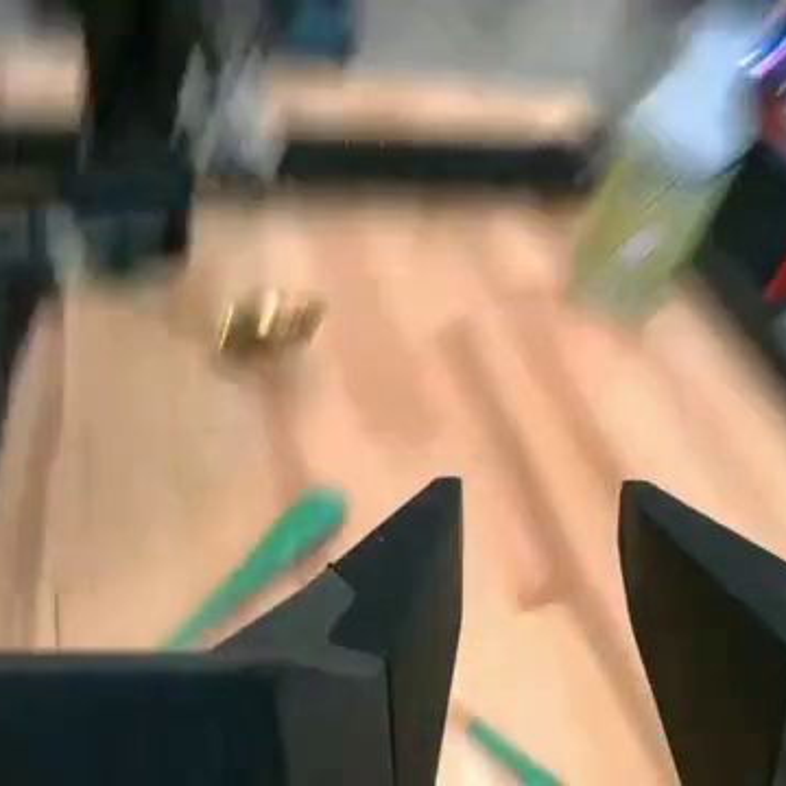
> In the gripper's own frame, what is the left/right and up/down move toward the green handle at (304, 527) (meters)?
Move the gripper 0.087 m left and 0.109 m down.
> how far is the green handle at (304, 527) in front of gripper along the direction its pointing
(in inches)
Roughly 6.8 in.
